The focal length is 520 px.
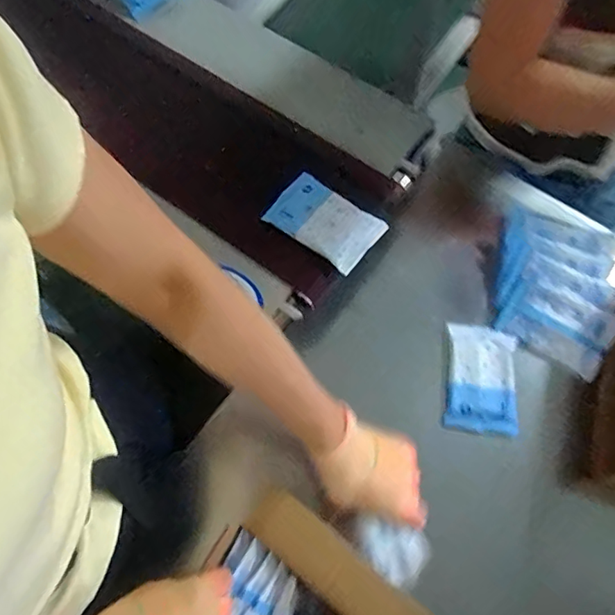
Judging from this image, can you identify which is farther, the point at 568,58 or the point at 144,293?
the point at 568,58

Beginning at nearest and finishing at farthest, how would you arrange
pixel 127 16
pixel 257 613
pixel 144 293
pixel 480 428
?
pixel 144 293
pixel 257 613
pixel 480 428
pixel 127 16

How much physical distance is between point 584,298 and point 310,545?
45.7 centimetres

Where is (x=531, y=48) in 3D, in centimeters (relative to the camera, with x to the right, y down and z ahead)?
(27.8, -32.1, 65.1)

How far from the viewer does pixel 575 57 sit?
0.653 m

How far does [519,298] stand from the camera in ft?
2.242

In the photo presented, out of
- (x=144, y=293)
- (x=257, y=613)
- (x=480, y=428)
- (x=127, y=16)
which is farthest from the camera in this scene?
(x=127, y=16)

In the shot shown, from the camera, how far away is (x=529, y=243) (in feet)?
2.285

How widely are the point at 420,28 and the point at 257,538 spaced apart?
3.683 ft

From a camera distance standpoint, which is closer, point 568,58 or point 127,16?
point 568,58

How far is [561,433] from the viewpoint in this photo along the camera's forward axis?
639mm

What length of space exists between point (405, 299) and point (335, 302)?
0.535 ft

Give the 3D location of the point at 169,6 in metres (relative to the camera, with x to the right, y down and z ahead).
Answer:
(-0.206, -0.451, 0.786)

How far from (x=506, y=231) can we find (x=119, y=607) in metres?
0.632

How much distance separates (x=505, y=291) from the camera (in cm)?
70.3

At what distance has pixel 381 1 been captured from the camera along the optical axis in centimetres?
114.3

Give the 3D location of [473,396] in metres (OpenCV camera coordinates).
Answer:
(0.203, 0.108, 0.639)

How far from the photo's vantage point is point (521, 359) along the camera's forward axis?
26.32 inches

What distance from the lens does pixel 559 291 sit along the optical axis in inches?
26.17

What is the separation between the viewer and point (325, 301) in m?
0.616

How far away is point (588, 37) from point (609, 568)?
65.5 cm

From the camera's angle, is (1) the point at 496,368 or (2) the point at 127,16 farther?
(2) the point at 127,16

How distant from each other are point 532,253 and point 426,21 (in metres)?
0.721
